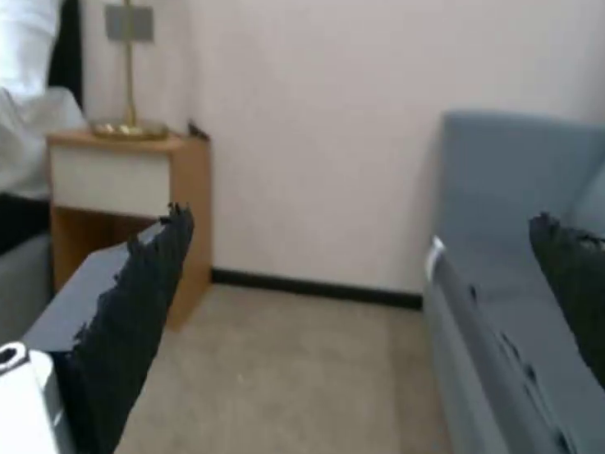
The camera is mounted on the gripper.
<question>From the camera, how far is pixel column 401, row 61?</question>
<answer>Depth: 137.3 centimeters.</answer>
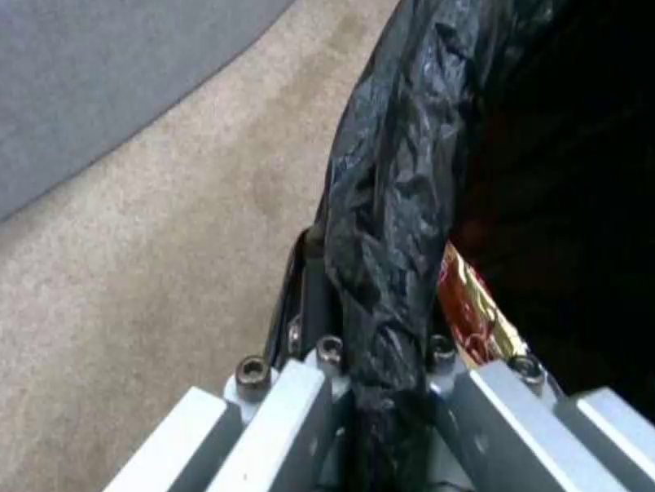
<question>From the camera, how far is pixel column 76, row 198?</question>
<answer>Depth: 46.2 centimeters.</answer>
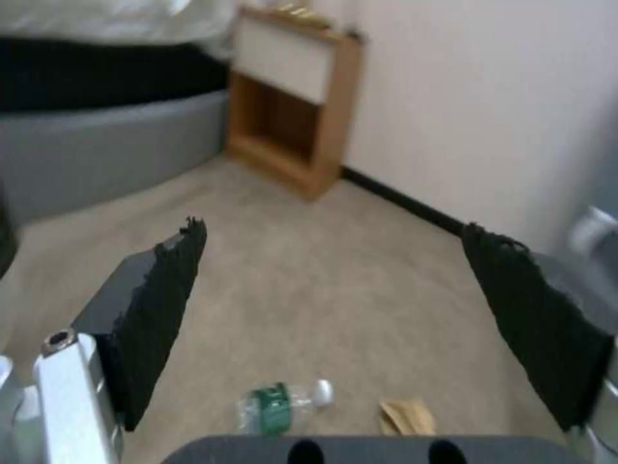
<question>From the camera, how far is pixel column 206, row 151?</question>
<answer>Depth: 117.7 centimeters.</answer>
